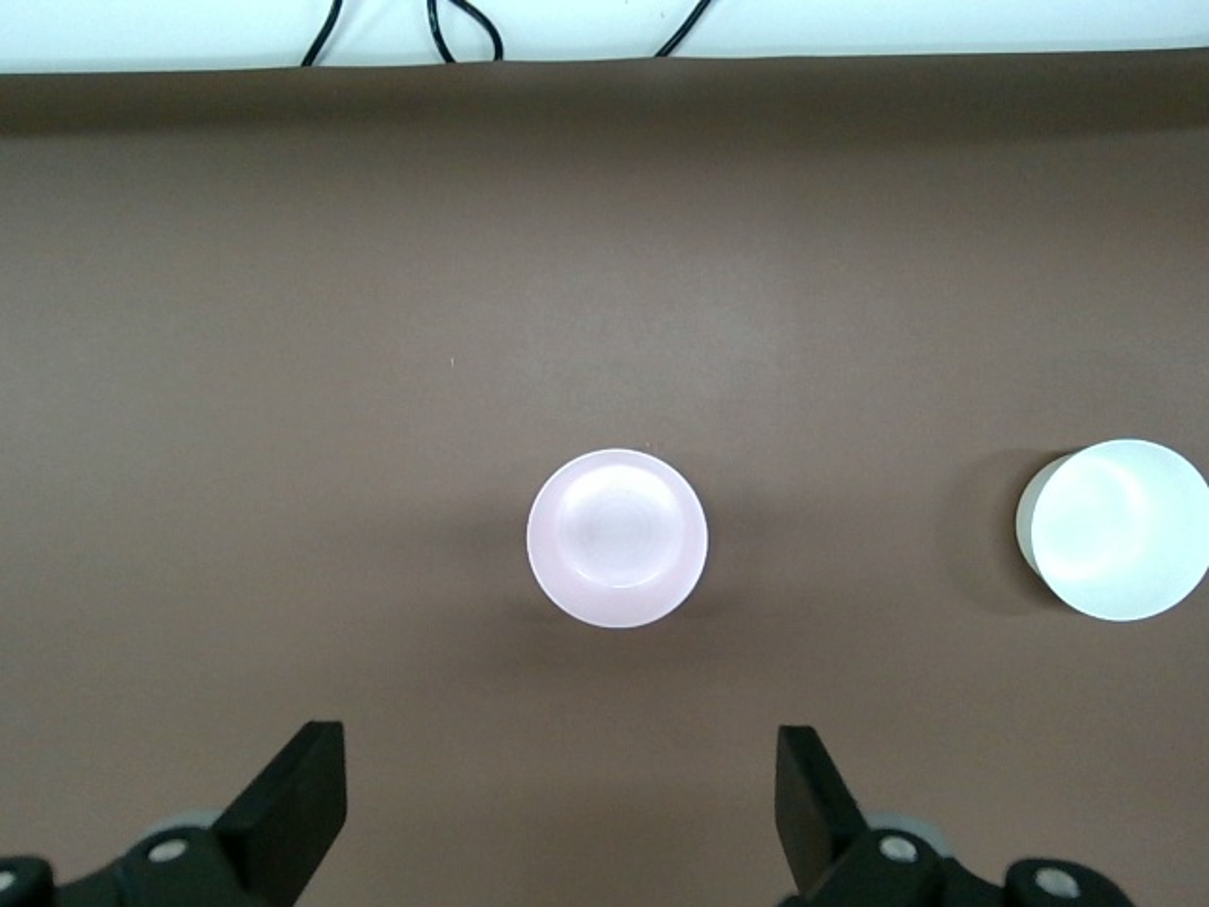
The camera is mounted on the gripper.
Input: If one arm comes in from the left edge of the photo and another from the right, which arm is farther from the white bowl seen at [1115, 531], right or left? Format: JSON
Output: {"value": "left"}
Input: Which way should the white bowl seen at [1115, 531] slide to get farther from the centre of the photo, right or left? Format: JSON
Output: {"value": "right"}
